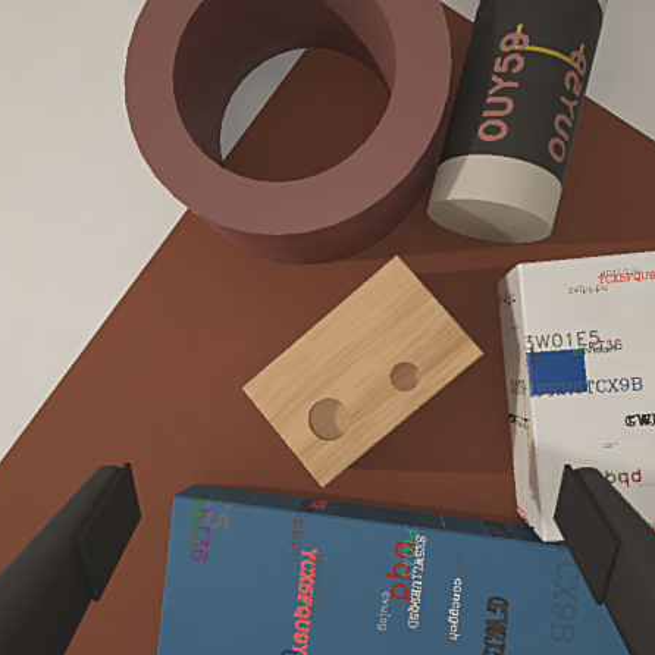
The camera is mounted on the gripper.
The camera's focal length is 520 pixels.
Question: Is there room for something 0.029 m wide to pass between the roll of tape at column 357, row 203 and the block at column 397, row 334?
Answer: No

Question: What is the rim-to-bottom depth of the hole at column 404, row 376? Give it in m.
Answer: 0.005

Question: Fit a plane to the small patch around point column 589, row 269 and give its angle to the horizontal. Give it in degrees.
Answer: 0

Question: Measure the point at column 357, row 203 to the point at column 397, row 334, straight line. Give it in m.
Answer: 0.045

